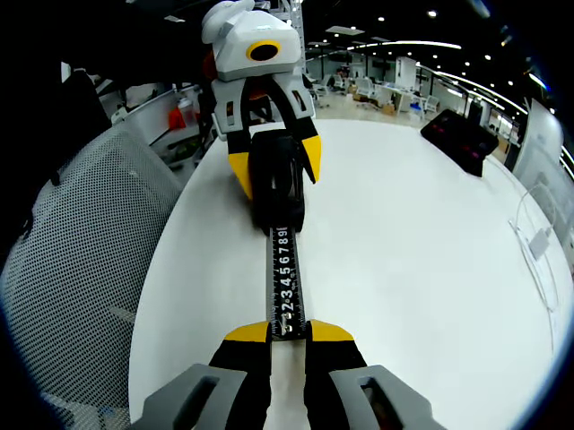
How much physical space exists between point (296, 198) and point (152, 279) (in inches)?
6.64

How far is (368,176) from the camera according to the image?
24.4 centimetres

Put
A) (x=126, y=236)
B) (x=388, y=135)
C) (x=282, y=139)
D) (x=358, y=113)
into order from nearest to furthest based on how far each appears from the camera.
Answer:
1. (x=282, y=139)
2. (x=126, y=236)
3. (x=388, y=135)
4. (x=358, y=113)

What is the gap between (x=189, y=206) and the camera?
0.741 ft

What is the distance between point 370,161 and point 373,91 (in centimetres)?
396.8

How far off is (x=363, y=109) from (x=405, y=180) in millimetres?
3503

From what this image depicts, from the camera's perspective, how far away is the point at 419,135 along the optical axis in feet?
1.255

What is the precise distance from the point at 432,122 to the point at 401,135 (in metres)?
0.181

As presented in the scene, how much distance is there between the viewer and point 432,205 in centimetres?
20.1

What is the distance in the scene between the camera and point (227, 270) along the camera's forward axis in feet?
0.528

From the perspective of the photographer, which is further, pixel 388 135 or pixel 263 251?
pixel 388 135

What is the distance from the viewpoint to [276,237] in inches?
6.74

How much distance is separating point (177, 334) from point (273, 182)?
0.518 ft

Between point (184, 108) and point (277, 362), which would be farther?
point (184, 108)

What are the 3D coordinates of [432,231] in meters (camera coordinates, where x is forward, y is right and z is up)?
(0.174, 0.167, -0.004)

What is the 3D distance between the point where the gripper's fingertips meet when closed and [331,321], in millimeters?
29

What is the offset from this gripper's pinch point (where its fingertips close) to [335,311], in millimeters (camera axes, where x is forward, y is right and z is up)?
(7, 32, -1)

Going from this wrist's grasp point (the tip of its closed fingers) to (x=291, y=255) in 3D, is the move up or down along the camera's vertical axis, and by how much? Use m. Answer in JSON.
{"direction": "up", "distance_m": 0.039}

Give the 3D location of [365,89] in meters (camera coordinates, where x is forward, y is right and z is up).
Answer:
(2.837, 1.547, 2.807)

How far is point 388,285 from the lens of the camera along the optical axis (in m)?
0.141

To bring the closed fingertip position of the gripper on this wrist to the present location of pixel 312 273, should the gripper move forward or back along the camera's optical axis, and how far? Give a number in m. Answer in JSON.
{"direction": "forward", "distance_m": 0.030}

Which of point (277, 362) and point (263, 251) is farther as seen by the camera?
point (263, 251)

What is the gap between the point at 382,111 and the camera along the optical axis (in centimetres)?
277.7

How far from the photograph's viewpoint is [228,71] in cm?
12.4

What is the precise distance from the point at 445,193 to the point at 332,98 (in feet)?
13.480

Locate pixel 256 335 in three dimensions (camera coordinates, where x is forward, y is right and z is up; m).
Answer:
(0.085, -0.017, -0.055)

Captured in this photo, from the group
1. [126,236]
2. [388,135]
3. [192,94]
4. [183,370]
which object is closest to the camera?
[183,370]
